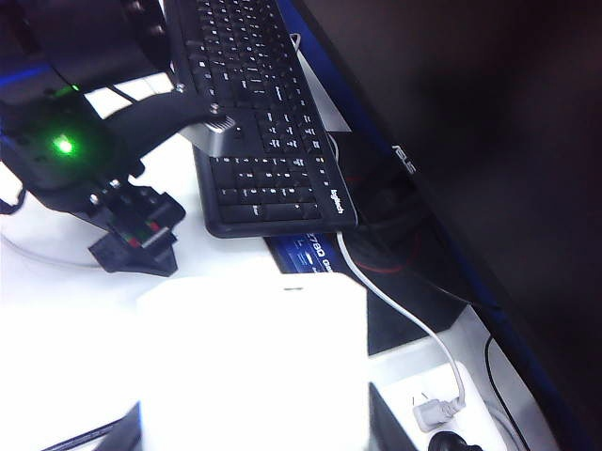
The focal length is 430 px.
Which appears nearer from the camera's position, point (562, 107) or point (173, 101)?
point (562, 107)

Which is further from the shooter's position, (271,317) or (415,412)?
(415,412)

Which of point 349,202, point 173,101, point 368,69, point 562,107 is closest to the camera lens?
point 562,107

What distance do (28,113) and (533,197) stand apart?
291 millimetres

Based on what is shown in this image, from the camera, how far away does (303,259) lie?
1.386 ft

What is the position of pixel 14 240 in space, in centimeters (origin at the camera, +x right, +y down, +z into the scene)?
(-22.7, 1.2, 33.4)

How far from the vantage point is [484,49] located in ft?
0.89

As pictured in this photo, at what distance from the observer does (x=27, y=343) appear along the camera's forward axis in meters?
0.30

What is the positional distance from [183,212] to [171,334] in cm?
20.3

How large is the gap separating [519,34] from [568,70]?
0.04m

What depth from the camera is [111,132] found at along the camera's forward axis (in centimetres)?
26.6

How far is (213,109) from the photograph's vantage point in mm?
297

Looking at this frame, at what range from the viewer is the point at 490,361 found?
461 mm

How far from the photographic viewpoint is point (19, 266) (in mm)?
326

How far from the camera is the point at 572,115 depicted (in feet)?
0.78

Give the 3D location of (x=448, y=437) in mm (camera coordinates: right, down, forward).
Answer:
(115, 173, 348)

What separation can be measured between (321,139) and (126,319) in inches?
10.57

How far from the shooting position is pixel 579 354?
0.885ft

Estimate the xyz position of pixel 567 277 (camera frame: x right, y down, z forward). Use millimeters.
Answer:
(160, 33, 264)

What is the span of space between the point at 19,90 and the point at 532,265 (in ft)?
1.01

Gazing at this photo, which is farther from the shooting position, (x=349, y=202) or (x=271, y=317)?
(x=349, y=202)

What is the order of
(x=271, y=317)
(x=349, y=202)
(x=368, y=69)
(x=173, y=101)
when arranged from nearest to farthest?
1. (x=271, y=317)
2. (x=173, y=101)
3. (x=368, y=69)
4. (x=349, y=202)

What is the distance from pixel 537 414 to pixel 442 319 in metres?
0.14
